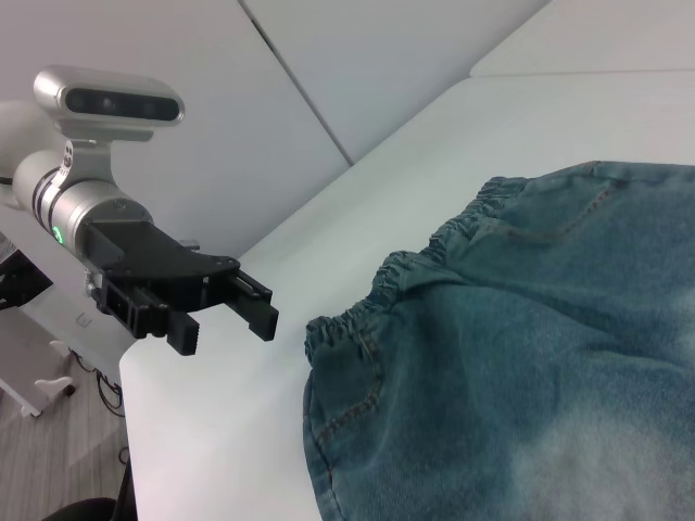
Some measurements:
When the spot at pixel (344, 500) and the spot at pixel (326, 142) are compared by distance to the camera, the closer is the spot at pixel (344, 500).
